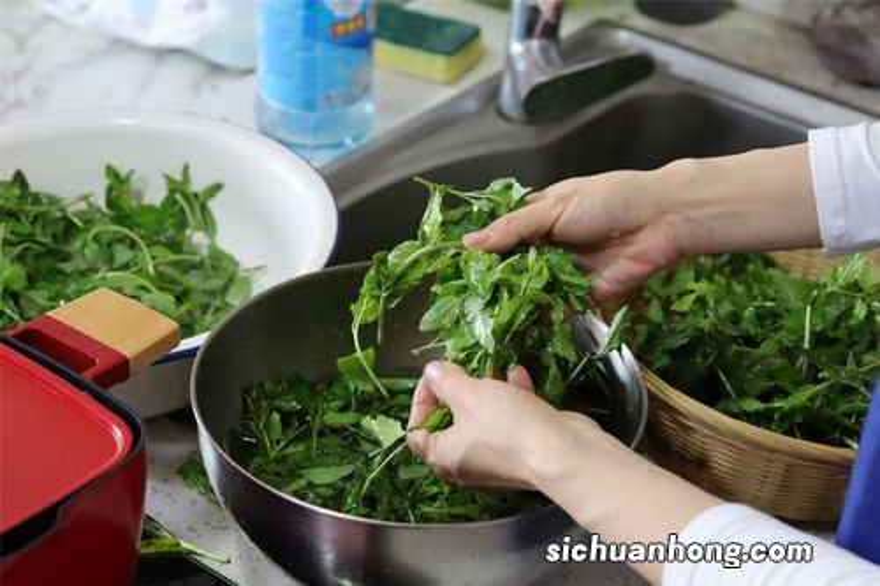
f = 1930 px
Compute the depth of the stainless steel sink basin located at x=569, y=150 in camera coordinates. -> Around 1.72 metres.
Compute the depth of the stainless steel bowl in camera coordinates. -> Around 1.11 metres.
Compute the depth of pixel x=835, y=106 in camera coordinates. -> Around 1.72 metres.
